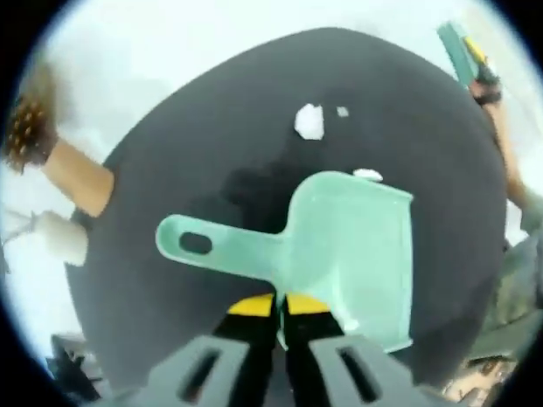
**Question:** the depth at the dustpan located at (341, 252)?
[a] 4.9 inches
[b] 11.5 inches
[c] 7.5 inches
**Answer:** a

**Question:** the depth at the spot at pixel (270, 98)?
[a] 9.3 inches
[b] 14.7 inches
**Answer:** a

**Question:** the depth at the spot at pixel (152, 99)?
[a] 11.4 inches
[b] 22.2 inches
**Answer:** a

